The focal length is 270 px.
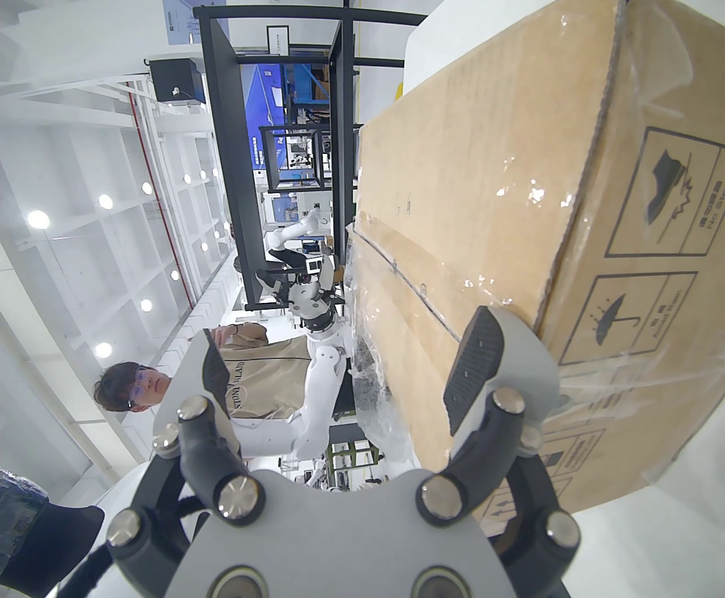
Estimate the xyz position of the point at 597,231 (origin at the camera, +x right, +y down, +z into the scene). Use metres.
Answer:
(0.066, -0.018, 0.071)

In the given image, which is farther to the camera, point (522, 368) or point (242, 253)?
point (242, 253)

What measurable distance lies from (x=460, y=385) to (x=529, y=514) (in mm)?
37

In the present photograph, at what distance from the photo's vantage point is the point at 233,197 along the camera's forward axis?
767 millimetres

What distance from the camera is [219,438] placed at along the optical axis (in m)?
0.072

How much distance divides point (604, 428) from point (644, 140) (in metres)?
0.120

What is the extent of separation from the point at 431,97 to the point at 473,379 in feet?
0.493

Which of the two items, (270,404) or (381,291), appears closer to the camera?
(381,291)

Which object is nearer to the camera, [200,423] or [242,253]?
[200,423]

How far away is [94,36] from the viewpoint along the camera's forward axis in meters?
2.424

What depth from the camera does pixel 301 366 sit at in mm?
1016

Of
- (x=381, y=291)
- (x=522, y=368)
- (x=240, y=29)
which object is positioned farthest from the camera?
(x=240, y=29)

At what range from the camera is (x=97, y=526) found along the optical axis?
351mm

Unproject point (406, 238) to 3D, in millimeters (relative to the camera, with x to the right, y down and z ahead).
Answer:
(34, -39, 190)

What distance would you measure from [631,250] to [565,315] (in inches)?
1.07

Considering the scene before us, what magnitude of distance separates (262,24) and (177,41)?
35.72 inches

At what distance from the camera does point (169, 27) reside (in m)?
2.469

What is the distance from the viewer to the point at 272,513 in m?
0.051

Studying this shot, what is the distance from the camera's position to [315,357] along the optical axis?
1.995ft

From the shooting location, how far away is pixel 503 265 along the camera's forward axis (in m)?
0.099

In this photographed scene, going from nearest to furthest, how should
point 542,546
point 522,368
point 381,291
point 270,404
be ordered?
point 542,546 → point 522,368 → point 381,291 → point 270,404

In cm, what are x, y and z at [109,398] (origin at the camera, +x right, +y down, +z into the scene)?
(-85.4, 35.5, 89.9)
